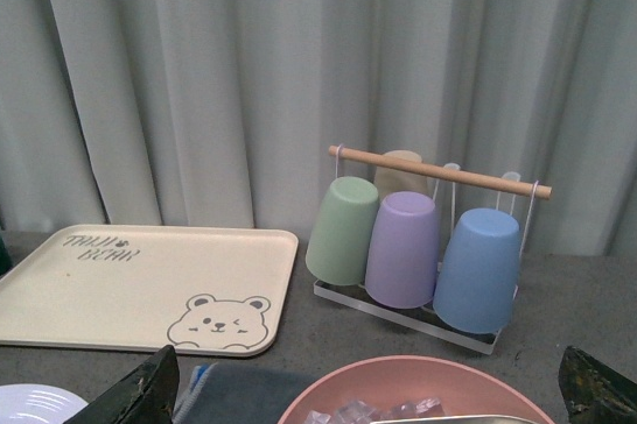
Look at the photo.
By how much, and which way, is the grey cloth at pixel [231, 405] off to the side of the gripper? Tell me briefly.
9.1 centimeters left, more or less.
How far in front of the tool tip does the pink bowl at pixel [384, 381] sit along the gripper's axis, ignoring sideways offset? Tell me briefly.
Roughly 18.6 centimeters.
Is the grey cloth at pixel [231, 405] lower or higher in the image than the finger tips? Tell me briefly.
The grey cloth at pixel [231, 405] is lower in the image.
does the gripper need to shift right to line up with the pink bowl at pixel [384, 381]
Yes
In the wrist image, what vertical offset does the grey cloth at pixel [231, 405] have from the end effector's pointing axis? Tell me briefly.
Just 26.4 centimeters down.
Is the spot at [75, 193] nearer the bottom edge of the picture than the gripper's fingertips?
No.
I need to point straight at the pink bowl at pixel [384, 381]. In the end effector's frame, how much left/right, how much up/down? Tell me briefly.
Go 4.0 centimeters right and 19.6 centimeters down.
